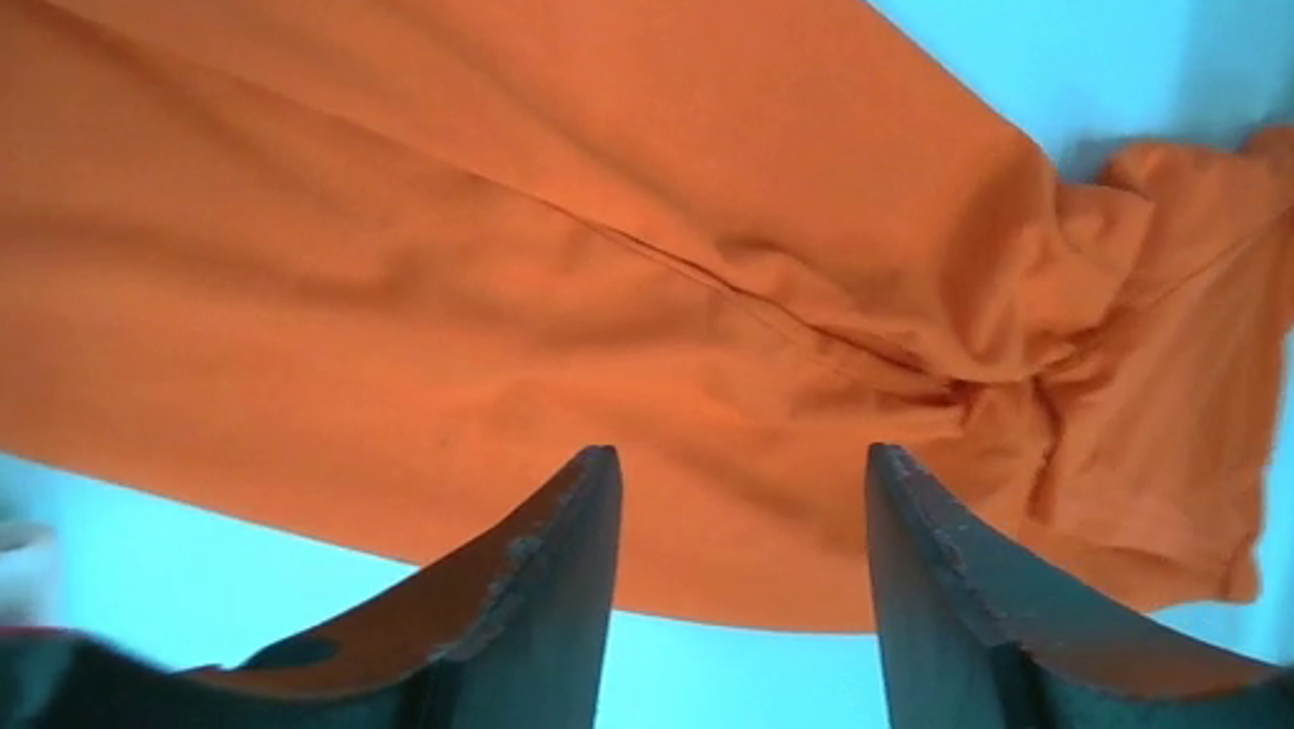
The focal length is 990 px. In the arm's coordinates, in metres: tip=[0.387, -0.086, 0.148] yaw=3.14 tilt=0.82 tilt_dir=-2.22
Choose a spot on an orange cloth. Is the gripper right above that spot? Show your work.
Orange cloth: pixel (415, 144)
Spot straight below the gripper: (463, 299)
Gap right in the picture ≈ -0.009 m
Gap up in the picture ≈ 0.041 m
Picture right, in the arm's axes = (cos(yaw), sin(yaw)) = (cos(3.14), sin(3.14)) = (-1.000, 0.002)
Picture up, in the arm's axes = (-sin(yaw), cos(yaw)) = (-0.002, -1.000)
Move = gap right * picture right + gap up * picture up = -0.009 * (-1.000, 0.002) + 0.041 * (-0.002, -1.000) = (0.009, -0.041) m
Goal = tip + move = (0.387, -0.086) + (0.009, -0.041) = (0.396, -0.127) m
Distance to move = sqrt(0.009^2 + (-0.041)^2) = 0.042 m
Lined up (within 0.02 m)? 0.042 >= 0.02, so no
